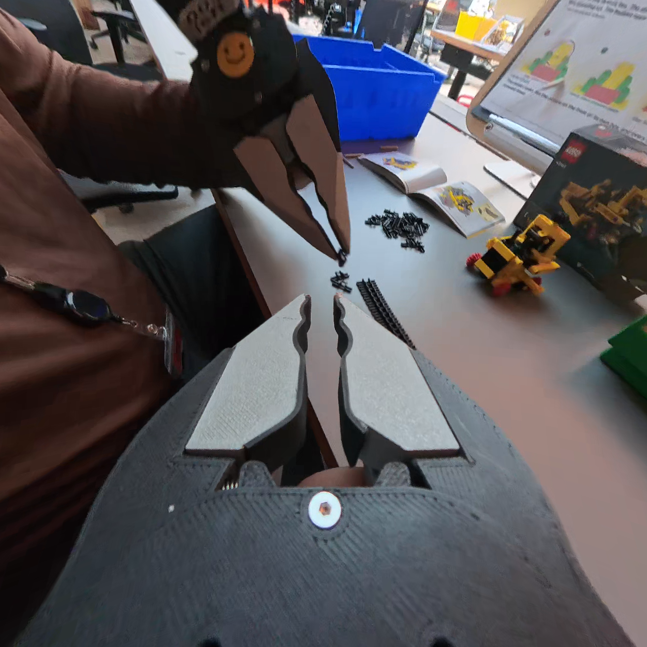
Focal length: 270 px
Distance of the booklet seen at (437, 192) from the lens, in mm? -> 396
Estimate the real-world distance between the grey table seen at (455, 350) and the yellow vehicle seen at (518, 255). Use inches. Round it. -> 5
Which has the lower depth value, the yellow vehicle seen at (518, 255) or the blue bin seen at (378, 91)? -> yellow vehicle
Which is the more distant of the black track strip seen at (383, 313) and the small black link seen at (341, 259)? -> black track strip
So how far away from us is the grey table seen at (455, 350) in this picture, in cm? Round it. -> 25
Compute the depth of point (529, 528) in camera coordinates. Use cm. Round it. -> 5
